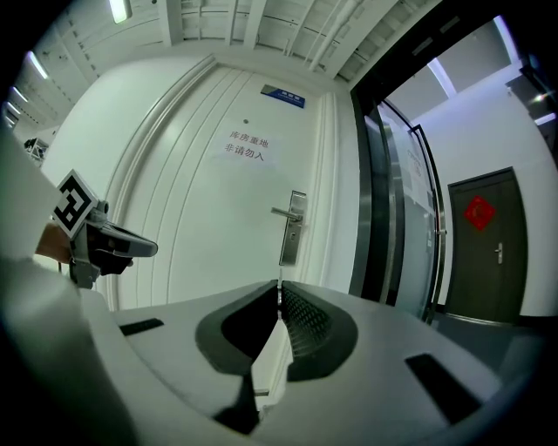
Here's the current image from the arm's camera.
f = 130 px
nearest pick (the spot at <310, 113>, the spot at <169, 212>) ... The spot at <169, 212>
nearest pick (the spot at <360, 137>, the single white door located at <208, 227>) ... The single white door located at <208, 227>
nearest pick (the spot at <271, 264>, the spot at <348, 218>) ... The spot at <271, 264>
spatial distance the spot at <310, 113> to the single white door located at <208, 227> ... 34.8 inches
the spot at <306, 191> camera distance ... 24.2 inches
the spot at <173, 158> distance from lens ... 17.9 inches
